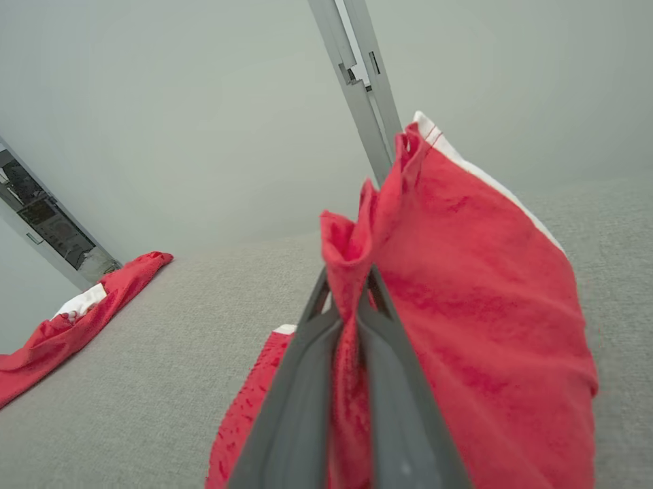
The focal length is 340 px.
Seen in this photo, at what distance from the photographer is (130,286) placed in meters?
0.489

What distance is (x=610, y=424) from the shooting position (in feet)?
0.484

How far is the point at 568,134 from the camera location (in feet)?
1.679

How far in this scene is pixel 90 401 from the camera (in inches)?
12.85

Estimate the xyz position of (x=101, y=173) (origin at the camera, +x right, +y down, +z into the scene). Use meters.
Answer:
(-0.599, -0.189, 0.895)

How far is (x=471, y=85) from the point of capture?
515 millimetres

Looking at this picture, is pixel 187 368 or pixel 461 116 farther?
pixel 461 116

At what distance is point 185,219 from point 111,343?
0.559 meters

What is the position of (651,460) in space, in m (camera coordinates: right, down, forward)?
(0.138, 0.092, 0.131)

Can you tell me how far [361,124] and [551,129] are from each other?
1.018ft

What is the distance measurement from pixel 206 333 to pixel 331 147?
1.456 feet

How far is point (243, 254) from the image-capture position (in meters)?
0.455

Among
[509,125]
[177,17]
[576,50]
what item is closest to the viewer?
[576,50]

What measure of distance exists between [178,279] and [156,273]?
9.4 centimetres

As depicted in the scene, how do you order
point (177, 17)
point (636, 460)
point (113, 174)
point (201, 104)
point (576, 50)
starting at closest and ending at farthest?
point (636, 460)
point (576, 50)
point (177, 17)
point (201, 104)
point (113, 174)

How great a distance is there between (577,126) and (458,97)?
0.189 meters

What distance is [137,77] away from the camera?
0.681 metres

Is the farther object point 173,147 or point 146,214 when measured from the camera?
point 146,214

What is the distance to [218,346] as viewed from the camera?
309 millimetres

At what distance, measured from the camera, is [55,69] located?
729 millimetres

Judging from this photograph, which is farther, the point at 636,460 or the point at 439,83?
the point at 439,83

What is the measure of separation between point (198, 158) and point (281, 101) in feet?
0.862

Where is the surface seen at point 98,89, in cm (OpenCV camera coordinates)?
(-49.9, -34.0, 73.0)
